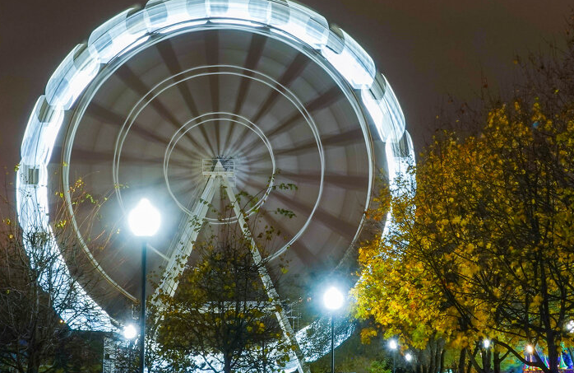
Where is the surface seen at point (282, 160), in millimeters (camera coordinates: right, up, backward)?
(-157, 907, -29662)

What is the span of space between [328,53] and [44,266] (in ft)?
49.5

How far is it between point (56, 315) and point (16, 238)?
1.87 metres

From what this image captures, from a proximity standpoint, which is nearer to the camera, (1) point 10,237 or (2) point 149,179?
(1) point 10,237

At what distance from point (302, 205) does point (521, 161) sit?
12067 millimetres

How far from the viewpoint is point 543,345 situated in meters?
21.9

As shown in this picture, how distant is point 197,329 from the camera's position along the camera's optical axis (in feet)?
63.8

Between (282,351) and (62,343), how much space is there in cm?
537

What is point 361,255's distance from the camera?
28.3 m

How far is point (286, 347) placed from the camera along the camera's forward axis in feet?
65.5

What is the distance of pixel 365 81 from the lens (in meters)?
28.0

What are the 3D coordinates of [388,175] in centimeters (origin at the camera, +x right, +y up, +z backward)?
(342, 36, -2790)

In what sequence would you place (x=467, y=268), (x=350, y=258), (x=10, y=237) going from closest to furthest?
(x=10, y=237), (x=467, y=268), (x=350, y=258)

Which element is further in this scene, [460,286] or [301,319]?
[301,319]

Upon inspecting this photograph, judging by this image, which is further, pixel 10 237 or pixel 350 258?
pixel 350 258

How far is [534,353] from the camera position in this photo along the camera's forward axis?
20.4 meters

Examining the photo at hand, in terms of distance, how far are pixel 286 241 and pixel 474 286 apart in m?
9.23

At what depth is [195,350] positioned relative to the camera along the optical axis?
64.1ft

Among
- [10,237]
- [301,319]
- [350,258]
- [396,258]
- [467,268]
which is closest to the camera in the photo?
[10,237]

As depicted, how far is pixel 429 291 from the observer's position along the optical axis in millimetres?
22379

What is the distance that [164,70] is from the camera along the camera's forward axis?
2795 centimetres

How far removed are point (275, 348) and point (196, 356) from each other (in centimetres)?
203

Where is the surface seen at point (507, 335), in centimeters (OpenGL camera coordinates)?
(630, -425, -2340)
